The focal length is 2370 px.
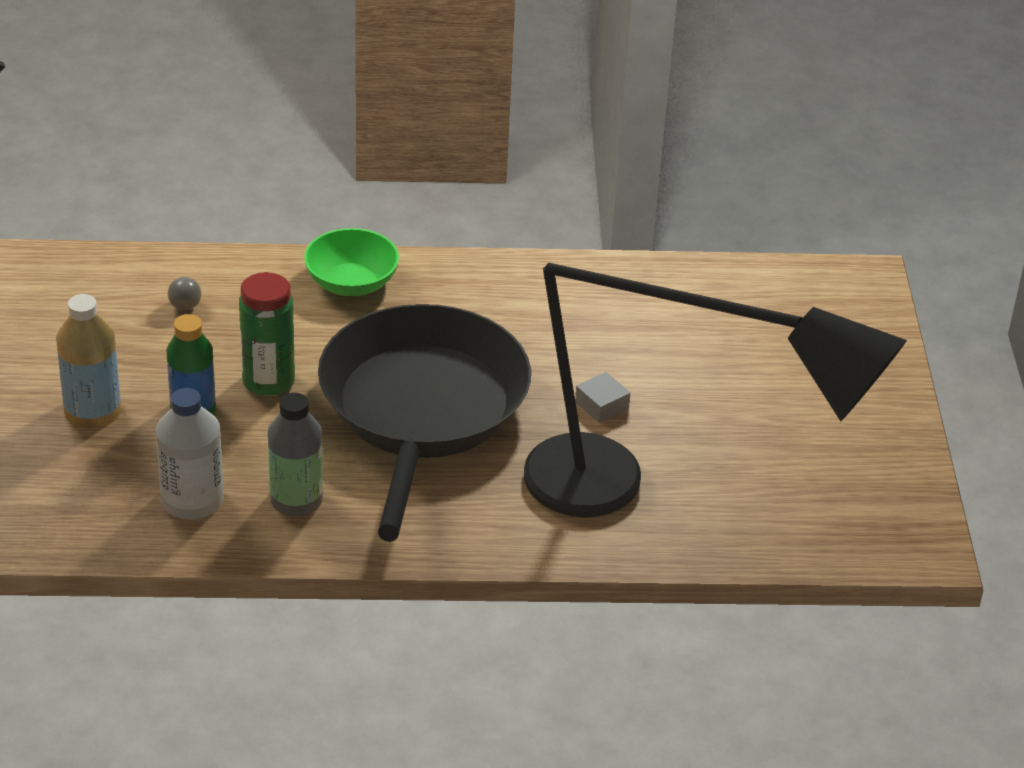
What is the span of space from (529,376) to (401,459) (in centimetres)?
20.5

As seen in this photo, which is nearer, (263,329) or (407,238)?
(263,329)

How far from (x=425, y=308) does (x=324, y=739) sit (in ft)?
2.842

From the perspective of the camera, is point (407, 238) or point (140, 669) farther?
point (407, 238)

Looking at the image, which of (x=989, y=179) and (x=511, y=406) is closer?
(x=511, y=406)

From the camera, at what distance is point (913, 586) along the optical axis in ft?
8.188

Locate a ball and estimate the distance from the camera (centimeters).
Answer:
(184, 293), 276.9 centimeters

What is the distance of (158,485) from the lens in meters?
2.566

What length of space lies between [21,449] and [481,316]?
54.3 cm

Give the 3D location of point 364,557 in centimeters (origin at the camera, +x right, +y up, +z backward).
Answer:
(-15.5, -18.3, -249.5)

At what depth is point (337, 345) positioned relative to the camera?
270.1cm

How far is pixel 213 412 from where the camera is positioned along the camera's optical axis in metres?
2.654

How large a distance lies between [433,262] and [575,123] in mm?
1727

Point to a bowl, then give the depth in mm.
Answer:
[351, 261], 2873 mm

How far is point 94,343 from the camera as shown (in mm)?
2564

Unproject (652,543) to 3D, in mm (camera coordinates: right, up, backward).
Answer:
(150, -170, -2529)

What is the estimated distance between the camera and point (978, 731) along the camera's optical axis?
134.72 inches

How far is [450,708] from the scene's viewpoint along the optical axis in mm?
3415

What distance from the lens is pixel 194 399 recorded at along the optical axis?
245.8 cm
